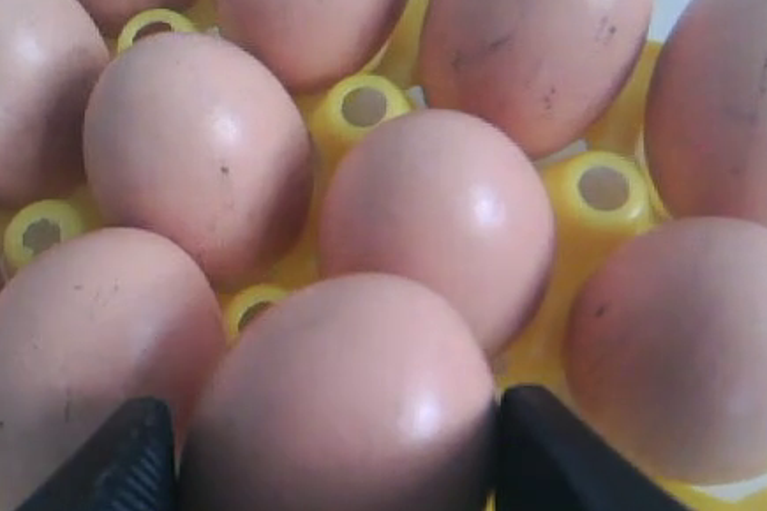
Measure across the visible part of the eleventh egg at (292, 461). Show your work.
Physical size ≈ 4.0 cm
Opposite edges: (182, 457), (491, 470)
Size in the image = √((491 − 182)² + (470 − 457)²) = 309 px
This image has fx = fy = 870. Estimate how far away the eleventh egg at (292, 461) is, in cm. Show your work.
Depth = focal length × physical size ÷ size in the image = 870 × 4.0 ÷ 309 = 11.3 cm
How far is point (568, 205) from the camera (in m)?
0.157
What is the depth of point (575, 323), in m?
0.151
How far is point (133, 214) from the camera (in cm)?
15.1
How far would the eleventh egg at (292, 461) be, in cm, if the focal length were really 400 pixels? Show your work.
Depth = focal length × physical size ÷ size in the image = 400 × 4.0 ÷ 309 = 5.2 cm
